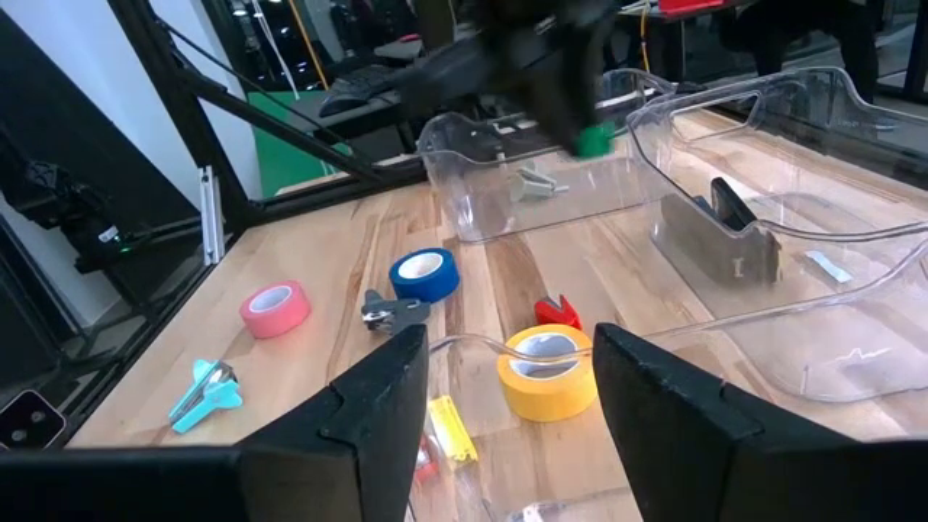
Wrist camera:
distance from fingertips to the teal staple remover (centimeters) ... 33.5
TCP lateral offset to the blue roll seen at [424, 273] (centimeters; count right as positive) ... -5.7
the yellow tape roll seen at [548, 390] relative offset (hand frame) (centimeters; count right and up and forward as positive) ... (3.2, -10.6, 12.8)
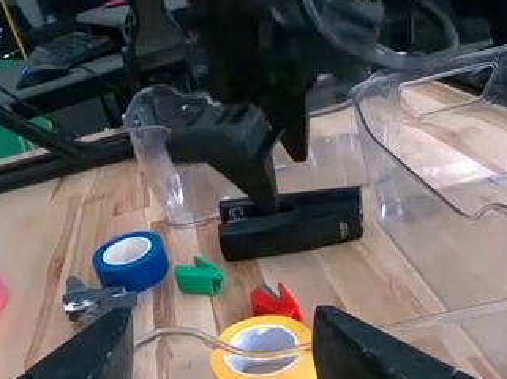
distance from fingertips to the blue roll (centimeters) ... 32.9
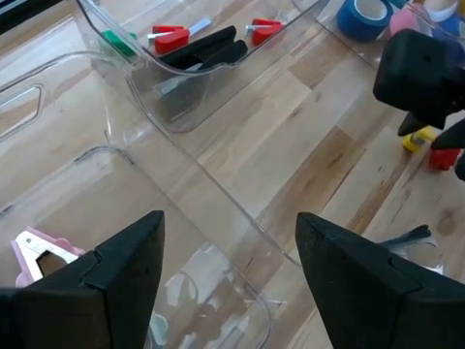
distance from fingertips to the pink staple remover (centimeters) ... 20.3
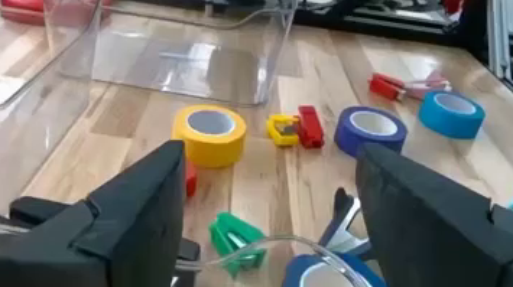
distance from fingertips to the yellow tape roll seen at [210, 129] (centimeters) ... 27.6
